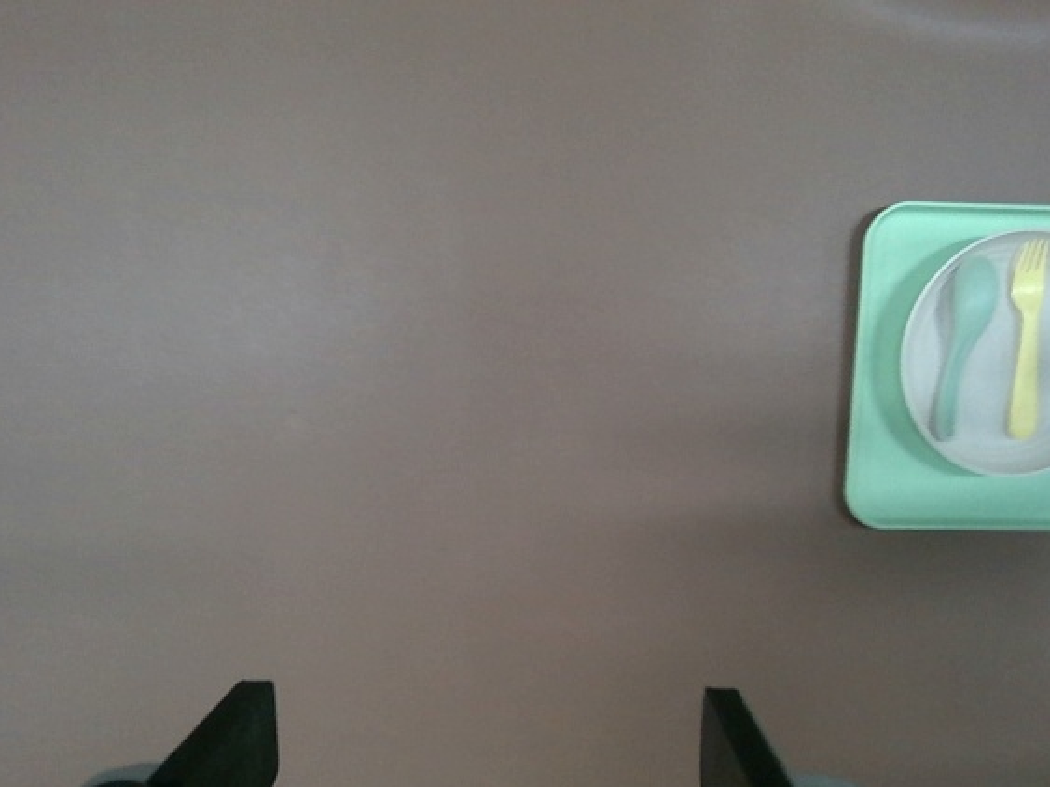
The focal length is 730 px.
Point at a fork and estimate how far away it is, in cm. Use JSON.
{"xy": [1028, 275], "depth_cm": 57.8}
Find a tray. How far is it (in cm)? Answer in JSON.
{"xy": [899, 483], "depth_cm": 60.9}
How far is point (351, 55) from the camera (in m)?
0.550
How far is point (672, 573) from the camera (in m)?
0.614
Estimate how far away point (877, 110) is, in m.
0.573
